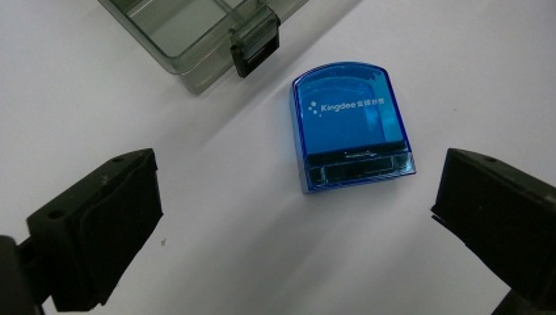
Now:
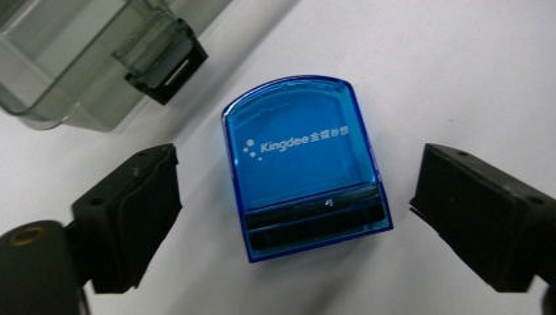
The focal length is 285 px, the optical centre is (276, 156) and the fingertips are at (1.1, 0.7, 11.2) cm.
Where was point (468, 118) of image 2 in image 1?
[468, 109]
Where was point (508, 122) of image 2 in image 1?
[497, 115]
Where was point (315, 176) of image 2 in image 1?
[359, 131]
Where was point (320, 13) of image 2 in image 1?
[360, 25]
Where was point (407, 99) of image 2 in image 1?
[422, 90]
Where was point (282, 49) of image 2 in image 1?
[331, 48]
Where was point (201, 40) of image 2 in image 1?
[279, 32]
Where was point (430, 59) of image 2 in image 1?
[439, 65]
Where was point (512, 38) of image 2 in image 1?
[499, 56]
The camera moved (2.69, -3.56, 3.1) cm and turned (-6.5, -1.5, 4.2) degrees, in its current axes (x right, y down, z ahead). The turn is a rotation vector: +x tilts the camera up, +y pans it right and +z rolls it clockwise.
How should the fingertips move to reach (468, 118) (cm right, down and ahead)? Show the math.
In image 1: (468, 109)
Lens distortion: small
With the camera's turn undone = (468, 109) rotated by (6.5, 1.5, -4.2) degrees = (479, 59)
Shift in y = 59 - 118 = -59 px
Pixels from centre = 59 - 156 = -97 px
Depth = (focal length · move down - pixels from centre · move ahead) / shift = (285 · (-3.56) - (-97) · 3.1) / (-59) = (-1014.6 - (-300.7)) / (-59) = -713.9 / (-59) = 12.1 cm
Right of the camera = (x - centre x) · depth / focal length = (468 - 276) · 12.1 / 285 = 8.2 cm
Down from the camera = (y - centre y) · depth / focal length = (118 - 156) · 12.1 / 285 = -1.6 cm
From the fingertips = (right, down, depth) - fingertips = (8.2, -1.6, 12.1) - (1.1, 0.7, 11.2) = (7.1, -2.3, 0.9) cm
Would closing now pinch that exact spot? no
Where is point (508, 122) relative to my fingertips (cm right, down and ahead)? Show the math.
In image 1: (497, 115)
Lens distortion: small
With the camera's turn undone = (497, 115) rotated by (6.5, 1.5, -4.2) degrees = (510, 63)
Shift in y = 63 - 122 = -59 px
Pixels from centre = 63 - 156 = -93 px
Depth = (focal length · move down - pixels from centre · move ahead) / shift = (285 · (-3.56) - (-93) · 3.1) / (-59) = (-1014.6 - (-288.3)) / (-59) = -726.3 / (-59) = 12.3 cm
Right of the camera = (x - centre x) · depth / focal length = (508 - 276) · 12.3 / 285 = 10.0 cm
Down from the camera = (y - centre y) · depth / focal length = (122 - 156) · 12.3 / 285 = -1.5 cm
From the fingertips = (right, down, depth) - fingertips = (10.0, -1.5, 12.3) - (1.1, 0.7, 11.2) = (8.9, -2.2, 1.1) cm
Would closing now pinch that exact spot? no
